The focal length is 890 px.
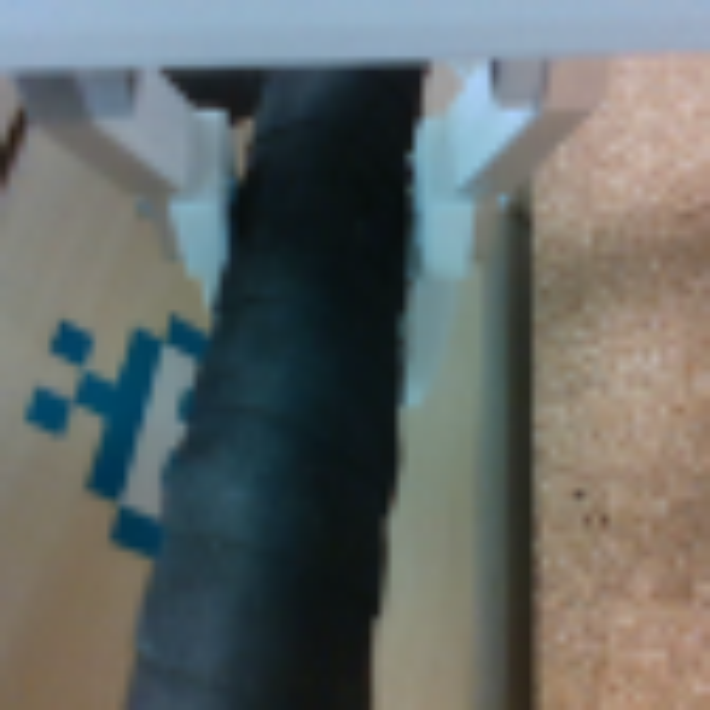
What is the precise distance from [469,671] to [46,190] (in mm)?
185

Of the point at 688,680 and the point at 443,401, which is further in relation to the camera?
the point at 443,401

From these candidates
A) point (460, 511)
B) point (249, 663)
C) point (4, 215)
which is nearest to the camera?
point (249, 663)

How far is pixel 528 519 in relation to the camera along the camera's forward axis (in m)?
0.317

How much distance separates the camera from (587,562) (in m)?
0.247

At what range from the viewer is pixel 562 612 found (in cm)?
24.6

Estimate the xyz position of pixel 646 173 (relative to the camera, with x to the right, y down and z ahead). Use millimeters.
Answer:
(92, -60, 292)

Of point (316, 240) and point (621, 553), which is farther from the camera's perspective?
point (621, 553)

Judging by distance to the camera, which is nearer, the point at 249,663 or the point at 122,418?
the point at 249,663

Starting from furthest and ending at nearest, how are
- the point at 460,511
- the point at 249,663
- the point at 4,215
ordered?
the point at 460,511
the point at 4,215
the point at 249,663

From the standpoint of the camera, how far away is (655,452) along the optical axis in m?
0.248

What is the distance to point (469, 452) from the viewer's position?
307 mm

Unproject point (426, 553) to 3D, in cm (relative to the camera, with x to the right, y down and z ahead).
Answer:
(2.0, 6.2, 27.9)

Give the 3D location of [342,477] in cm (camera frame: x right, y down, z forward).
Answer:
(-0.3, 1.7, 12.2)

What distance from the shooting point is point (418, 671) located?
263 mm

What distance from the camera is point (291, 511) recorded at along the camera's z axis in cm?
11.7

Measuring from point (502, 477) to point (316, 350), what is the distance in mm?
200

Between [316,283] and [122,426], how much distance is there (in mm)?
85

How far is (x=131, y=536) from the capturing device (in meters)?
0.194

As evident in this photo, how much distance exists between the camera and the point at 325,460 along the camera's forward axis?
12.1 centimetres

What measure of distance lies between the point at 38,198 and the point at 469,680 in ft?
0.610

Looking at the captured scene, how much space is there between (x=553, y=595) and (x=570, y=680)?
0.076 ft

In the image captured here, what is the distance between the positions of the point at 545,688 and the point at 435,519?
2.52 inches
